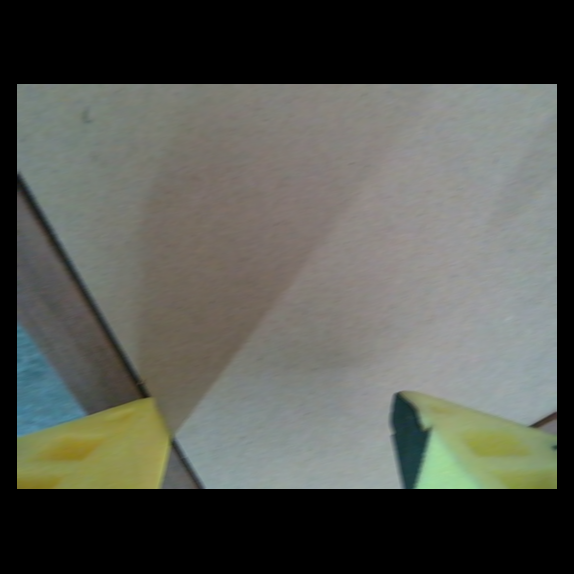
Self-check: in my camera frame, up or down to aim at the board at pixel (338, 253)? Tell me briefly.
Up in the wrist-cam view.
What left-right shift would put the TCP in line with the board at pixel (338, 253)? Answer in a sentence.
It comes to 1.4 centimetres to the right.
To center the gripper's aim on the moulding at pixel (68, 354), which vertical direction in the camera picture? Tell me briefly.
Looks like up.
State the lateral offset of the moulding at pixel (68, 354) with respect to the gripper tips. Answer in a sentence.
I'd say 5.6 centimetres to the left.
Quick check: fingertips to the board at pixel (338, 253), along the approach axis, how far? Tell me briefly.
2.1 centimetres in the pointing direction.
